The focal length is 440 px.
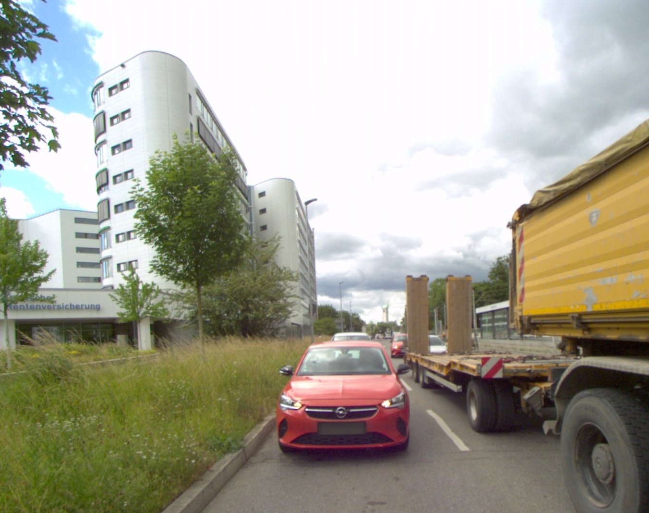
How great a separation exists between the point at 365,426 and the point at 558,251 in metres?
2.99

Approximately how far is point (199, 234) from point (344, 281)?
46.3m

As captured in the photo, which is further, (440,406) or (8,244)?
(8,244)

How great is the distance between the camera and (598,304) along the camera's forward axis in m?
2.63

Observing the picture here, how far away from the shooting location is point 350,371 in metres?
8.13

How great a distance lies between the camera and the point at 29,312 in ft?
119

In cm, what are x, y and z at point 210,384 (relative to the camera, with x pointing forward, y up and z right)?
(764, -227, -200)

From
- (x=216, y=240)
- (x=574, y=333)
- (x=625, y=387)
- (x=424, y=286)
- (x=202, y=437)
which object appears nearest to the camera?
(x=625, y=387)

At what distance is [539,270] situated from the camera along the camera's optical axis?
358 cm

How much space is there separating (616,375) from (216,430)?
16.1 feet

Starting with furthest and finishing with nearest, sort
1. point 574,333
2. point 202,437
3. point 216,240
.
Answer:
1. point 216,240
2. point 202,437
3. point 574,333

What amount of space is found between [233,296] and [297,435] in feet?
53.5

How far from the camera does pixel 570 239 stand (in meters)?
3.06

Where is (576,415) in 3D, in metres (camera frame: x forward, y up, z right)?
(2.93, -1.15, 1.86)

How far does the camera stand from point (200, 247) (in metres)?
11.8

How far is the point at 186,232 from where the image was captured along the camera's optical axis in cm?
1213

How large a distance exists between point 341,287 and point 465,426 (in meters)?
50.5

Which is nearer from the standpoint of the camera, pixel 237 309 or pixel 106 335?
pixel 237 309

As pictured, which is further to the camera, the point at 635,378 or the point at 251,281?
the point at 251,281

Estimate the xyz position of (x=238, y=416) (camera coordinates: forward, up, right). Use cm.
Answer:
(675, -252, -136)

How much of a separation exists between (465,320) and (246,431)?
10.4m

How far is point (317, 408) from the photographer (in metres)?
4.99

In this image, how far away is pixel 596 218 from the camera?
8.88ft
